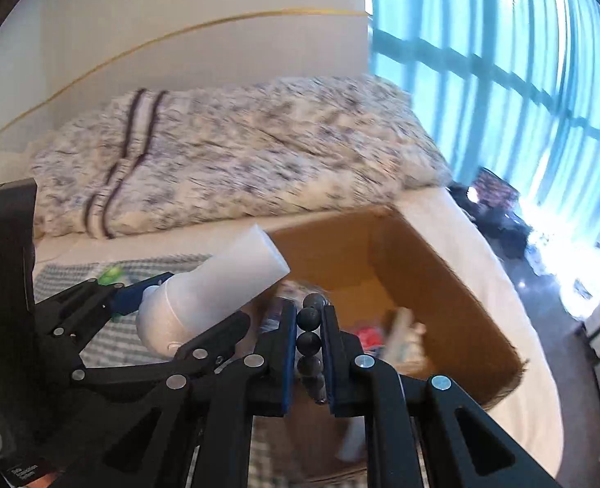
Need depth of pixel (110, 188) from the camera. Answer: 628mm.
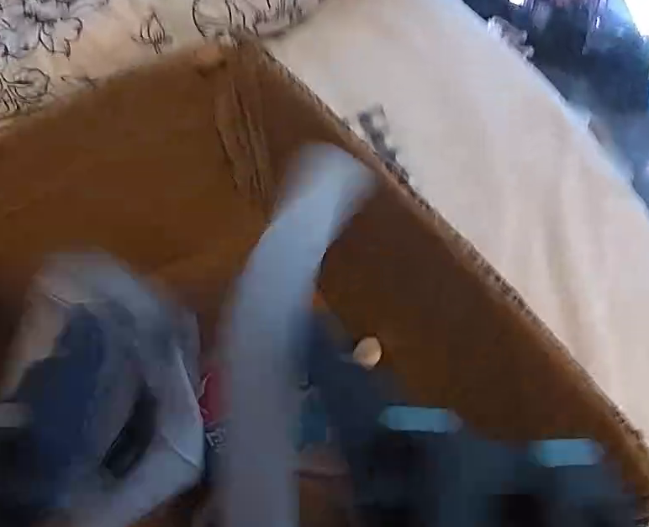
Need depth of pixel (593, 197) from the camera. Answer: 363mm.
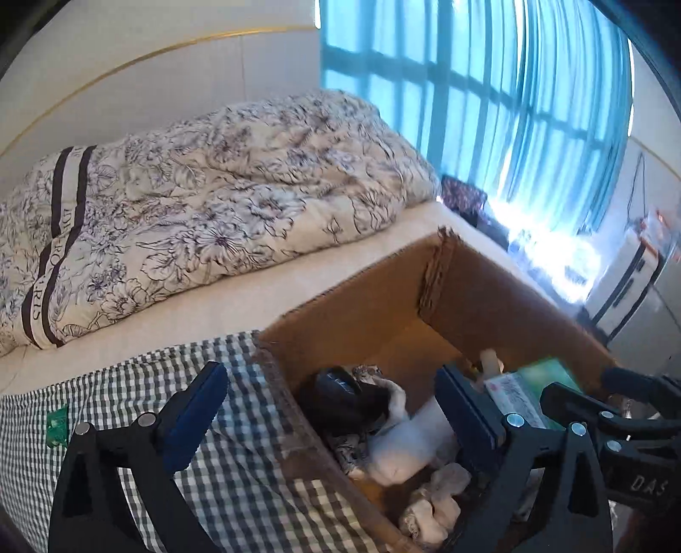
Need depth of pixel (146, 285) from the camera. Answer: 351mm.
